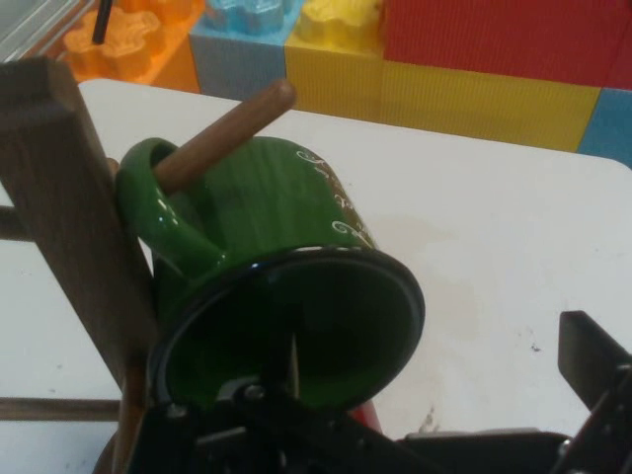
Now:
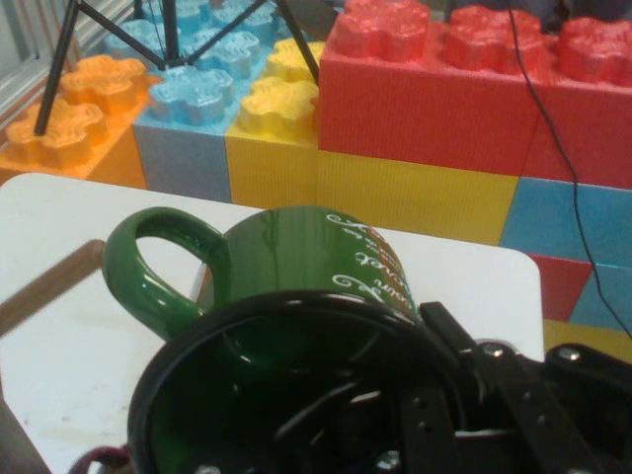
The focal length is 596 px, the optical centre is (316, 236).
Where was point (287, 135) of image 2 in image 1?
[351, 44]
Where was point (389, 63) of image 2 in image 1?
out of view
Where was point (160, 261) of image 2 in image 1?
hidden
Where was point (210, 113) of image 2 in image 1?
[269, 20]
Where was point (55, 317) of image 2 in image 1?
hidden
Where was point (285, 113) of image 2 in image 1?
[349, 19]
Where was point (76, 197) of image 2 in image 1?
[145, 104]
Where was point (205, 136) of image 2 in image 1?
[264, 46]
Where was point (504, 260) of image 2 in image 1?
[597, 170]
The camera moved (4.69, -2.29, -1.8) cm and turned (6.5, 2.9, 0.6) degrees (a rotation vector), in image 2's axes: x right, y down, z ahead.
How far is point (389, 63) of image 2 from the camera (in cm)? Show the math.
Same point in image 1: out of view, so can't triangulate
Estimated depth ≈ 80.0 cm
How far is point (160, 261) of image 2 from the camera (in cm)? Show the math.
Same point in image 1: hidden, so can't triangulate
Estimated depth ≈ 59.8 cm
